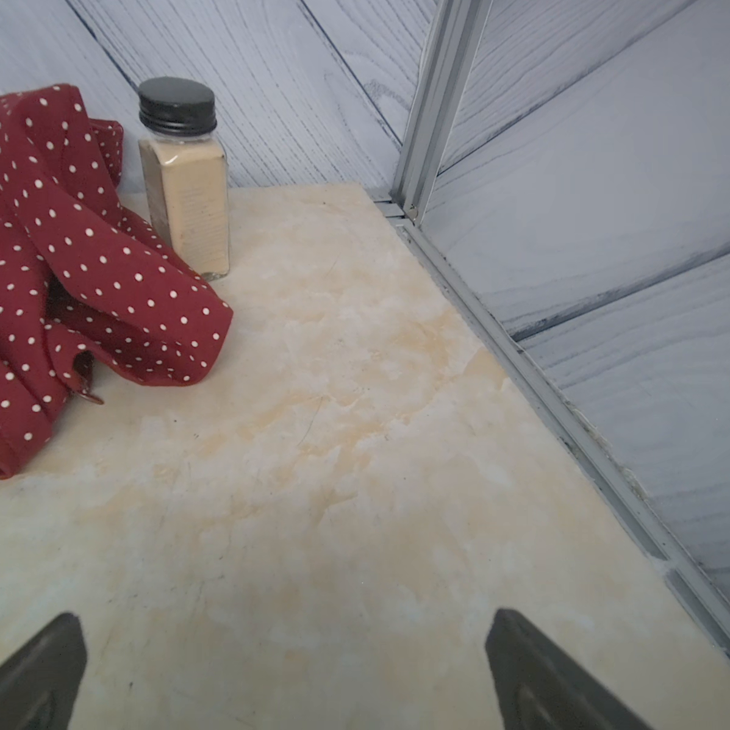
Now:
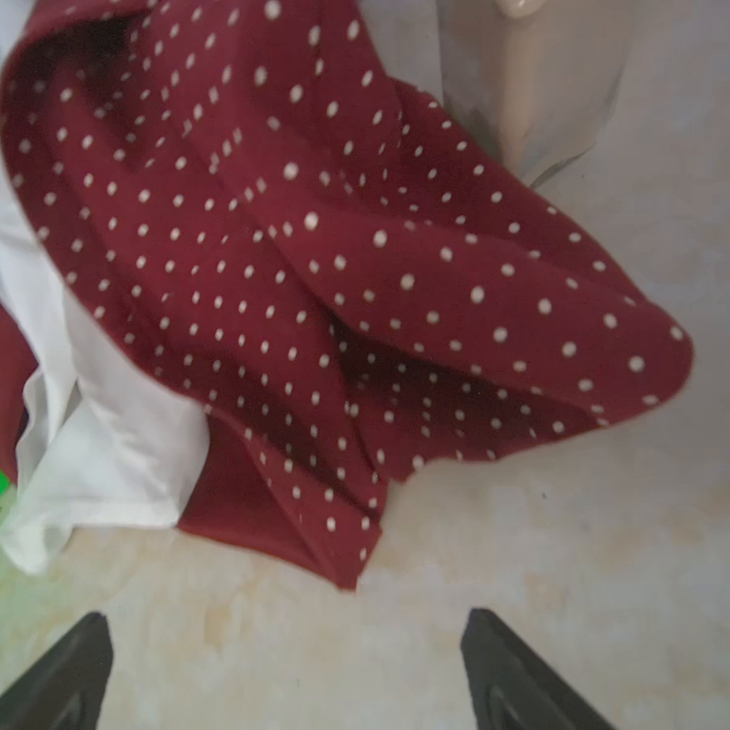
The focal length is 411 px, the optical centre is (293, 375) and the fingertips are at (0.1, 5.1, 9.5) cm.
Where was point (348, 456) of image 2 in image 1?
[33, 351]
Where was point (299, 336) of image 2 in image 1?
[20, 279]
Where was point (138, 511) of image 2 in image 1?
out of view
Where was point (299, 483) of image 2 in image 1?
out of view
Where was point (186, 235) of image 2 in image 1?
out of view
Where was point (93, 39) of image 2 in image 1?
out of view
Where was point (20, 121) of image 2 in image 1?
out of view
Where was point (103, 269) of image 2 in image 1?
out of view
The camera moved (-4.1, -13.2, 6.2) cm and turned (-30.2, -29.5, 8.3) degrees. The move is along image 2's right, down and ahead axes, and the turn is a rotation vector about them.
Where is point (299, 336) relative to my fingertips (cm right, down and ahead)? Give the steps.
Match in image 1: (20, 279)
Lens distortion: small
Corrected for the turn = (20, 279) rotated by (30.2, 29.5, -8.3) degrees = (207, 74)
Parallax in y = 74 − 336 = -262 px
Pixels from centre = 74 − 375 = -301 px
Depth = (focal length × move down − pixels from centre × move ahead) / parallax = (411 × (-13.2) − (-301) × 6.2) / (-262) = (-5425.2 − (-1866.2)) / (-262) = -3559 / (-262) = 13.6 cm
Right of the camera = (x − centre x) × depth / focal length = (299 − 293) × 13.6 / 411 = 0.2 cm
Down from the camera = (y − centre y) × depth / focal length = (336 − 375) × 13.6 / 411 = -1.3 cm
From the fingertips = (right, down, depth) − fingertips = (0.2, -1.3, 13.6) − (0.1, 5.1, 9.5) = (0.1, -6.4, 4.1) cm
Between the fingers? no
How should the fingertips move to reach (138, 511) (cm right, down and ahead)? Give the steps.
Match in image 1: out of view, so can't triangulate
Depth by eye ≈ 19.5 cm
Right of the camera ≈ -7.4 cm
Down from the camera ≈ 6.1 cm
From the fingertips = (right, down, depth) − fingertips = (-7.4, 6.1, 19.5) − (0.1, 5.1, 9.5) = (-7.5, 1.0, 10.0) cm
Between the fingers? no
